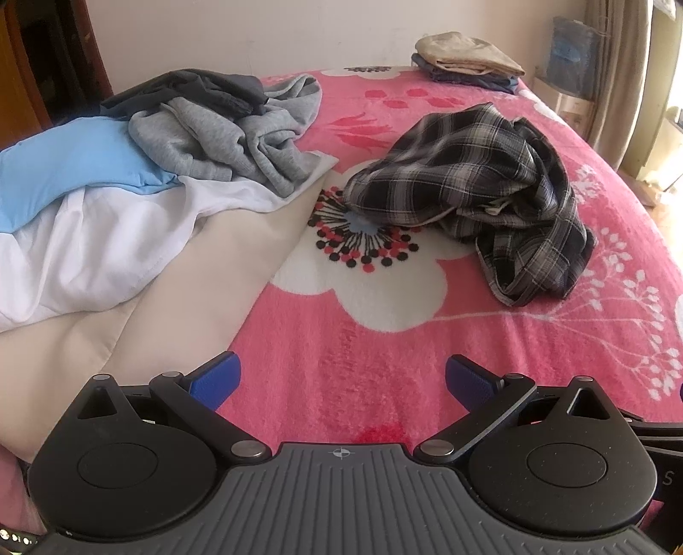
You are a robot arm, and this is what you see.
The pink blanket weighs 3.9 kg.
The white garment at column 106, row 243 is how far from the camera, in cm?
19.4 cm
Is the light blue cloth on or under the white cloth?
On
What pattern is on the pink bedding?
It has a pattern of large flowers and leafy sprigs.
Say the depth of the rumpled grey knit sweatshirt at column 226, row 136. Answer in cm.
27.8 cm
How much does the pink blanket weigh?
The pink blanket weighs 3.9 kg.
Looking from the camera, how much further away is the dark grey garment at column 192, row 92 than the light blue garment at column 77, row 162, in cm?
6.9 cm
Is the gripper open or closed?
It is open
